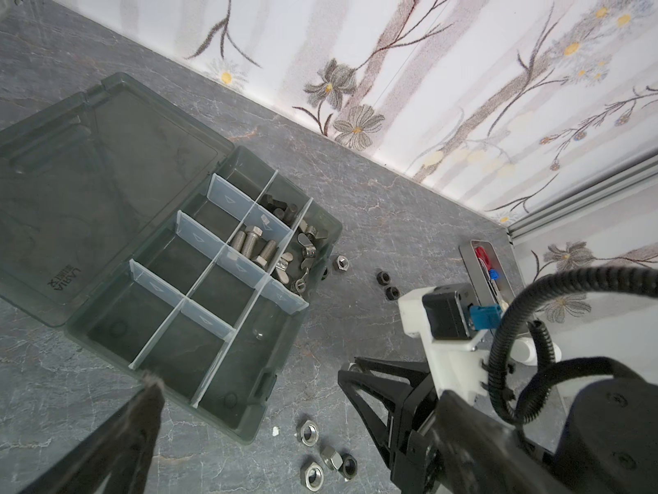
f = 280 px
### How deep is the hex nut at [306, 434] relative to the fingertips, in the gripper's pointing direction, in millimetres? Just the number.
140

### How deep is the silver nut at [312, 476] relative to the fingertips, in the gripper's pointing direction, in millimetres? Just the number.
111

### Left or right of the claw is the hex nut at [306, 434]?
right

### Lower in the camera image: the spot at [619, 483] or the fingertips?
the spot at [619, 483]

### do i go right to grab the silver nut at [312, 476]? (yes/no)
yes

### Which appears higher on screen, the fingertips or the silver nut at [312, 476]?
the fingertips

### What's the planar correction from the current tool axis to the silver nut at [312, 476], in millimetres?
right: 18; down: 280

